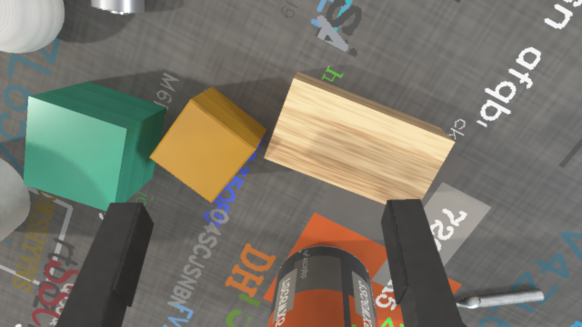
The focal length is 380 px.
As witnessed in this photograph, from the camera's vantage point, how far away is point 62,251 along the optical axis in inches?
8.89

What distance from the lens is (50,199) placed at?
0.701 feet

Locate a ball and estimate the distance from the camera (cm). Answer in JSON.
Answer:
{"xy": [29, 24], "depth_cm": 15.0}

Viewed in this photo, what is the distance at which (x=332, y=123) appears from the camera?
0.529 feet

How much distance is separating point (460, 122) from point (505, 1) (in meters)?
0.053

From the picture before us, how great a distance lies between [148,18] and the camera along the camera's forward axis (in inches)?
6.88

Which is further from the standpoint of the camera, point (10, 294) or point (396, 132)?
point (10, 294)

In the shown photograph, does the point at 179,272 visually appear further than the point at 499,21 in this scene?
Yes

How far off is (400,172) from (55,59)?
17.2 centimetres

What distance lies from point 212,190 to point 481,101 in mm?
129

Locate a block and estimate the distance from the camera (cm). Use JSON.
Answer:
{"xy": [356, 143], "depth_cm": 16.3}

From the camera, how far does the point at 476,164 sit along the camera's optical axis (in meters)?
0.186

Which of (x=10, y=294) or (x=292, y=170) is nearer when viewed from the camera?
(x=292, y=170)

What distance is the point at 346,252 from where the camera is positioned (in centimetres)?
20.3

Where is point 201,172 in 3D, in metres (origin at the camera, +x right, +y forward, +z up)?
(-0.038, 0.163, -0.004)

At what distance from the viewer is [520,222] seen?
19.4cm

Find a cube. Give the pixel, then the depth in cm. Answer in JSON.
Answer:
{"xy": [208, 143], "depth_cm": 15.8}

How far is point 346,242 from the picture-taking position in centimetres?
20.7

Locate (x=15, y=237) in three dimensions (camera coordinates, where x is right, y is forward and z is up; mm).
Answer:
(-163, 225, -44)

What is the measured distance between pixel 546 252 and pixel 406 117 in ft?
0.358
